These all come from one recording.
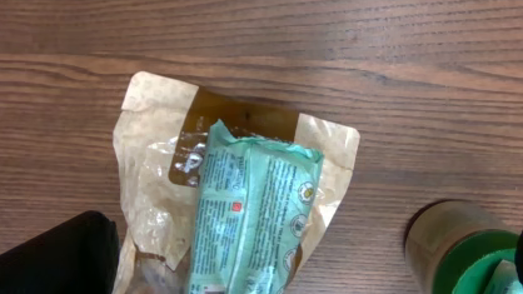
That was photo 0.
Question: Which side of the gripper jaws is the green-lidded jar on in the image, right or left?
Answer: right

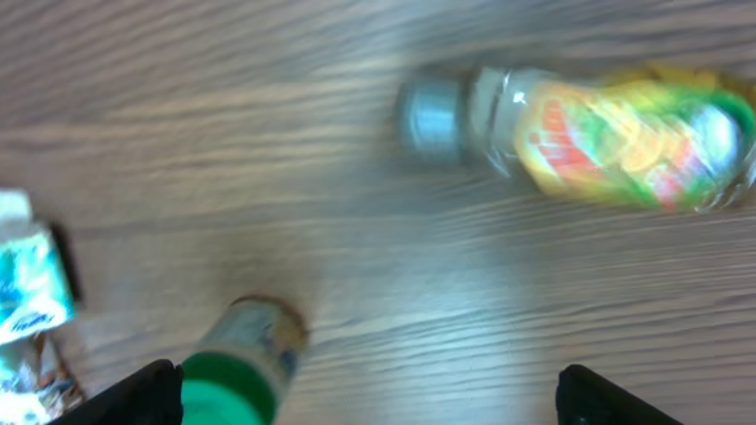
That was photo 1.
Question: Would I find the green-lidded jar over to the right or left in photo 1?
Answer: left

